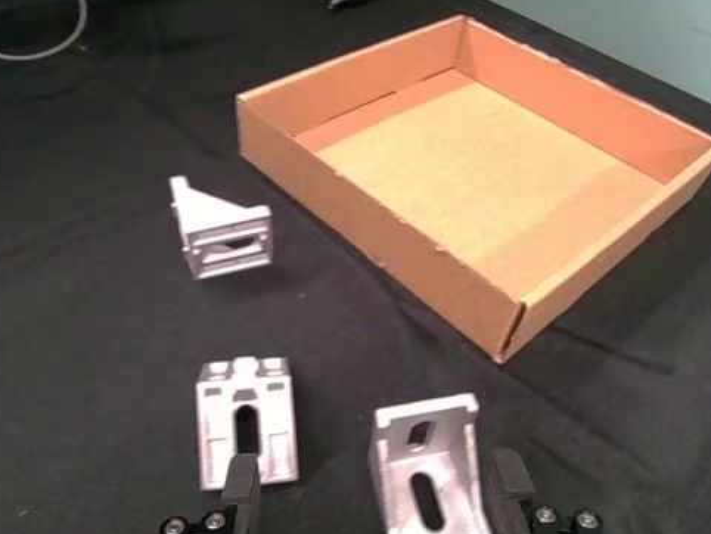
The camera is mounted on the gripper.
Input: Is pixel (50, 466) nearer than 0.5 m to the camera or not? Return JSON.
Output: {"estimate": true}
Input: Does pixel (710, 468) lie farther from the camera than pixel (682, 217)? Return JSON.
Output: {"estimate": false}
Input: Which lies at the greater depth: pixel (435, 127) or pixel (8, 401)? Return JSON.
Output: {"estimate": "pixel (435, 127)"}
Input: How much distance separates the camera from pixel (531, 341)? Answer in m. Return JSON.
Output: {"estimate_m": 0.275}
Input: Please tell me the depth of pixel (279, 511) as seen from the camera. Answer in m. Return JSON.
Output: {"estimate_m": 0.210}
